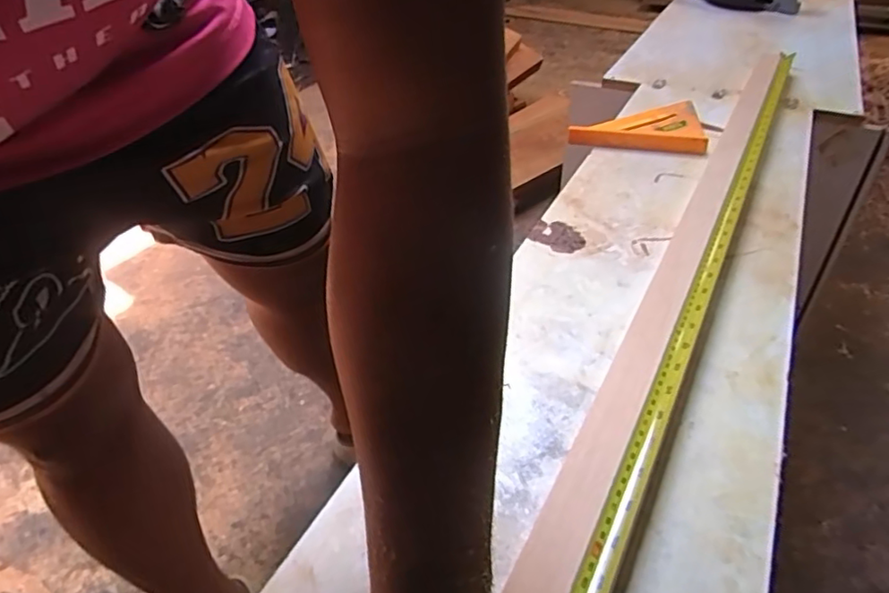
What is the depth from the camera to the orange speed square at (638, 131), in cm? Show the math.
Opposite edges: (568, 129), (703, 129)
Real size across the line of sight ≈ 19.7 cm
Size in the image = 703 - 568 = 135 px
Focal length ≈ 580 px
Distance from the camera = focal length × real size / size in the image = 580 × 19.7 / 135 = 84.6 cm
